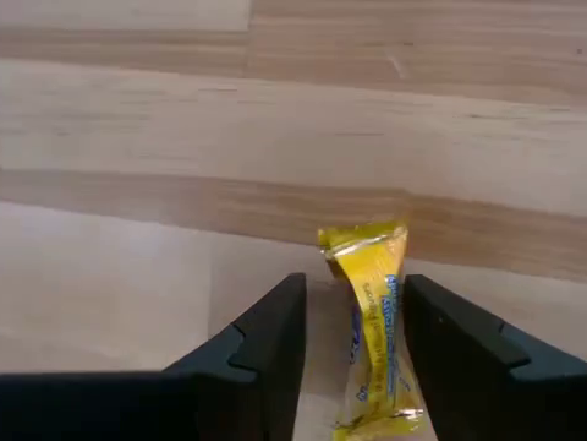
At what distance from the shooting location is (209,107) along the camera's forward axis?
10.1cm

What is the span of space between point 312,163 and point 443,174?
0.03 metres

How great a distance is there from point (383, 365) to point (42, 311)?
0.10m

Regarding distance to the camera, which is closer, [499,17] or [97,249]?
[499,17]

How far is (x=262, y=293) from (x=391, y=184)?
0.141 ft

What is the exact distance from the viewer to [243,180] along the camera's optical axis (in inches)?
3.99

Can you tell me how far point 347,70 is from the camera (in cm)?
9.3

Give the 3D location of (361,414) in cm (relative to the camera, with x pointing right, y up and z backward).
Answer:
(1.6, -4.5, -9.2)

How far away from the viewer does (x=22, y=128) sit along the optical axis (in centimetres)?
11.2

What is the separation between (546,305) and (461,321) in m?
0.03

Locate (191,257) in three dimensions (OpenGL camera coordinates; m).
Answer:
(-0.026, -0.010, -0.106)

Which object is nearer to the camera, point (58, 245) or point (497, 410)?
point (497, 410)

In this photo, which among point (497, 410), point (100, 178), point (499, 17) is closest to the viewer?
point (497, 410)

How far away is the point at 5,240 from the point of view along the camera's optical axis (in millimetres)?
117

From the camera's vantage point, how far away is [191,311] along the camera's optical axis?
108 millimetres

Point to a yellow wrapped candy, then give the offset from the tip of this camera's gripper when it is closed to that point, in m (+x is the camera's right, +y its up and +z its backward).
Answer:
(373,321), offset (-0.001, -0.004, 0.021)

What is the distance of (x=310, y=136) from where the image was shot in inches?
3.81

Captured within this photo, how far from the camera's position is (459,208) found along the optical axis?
0.09 m
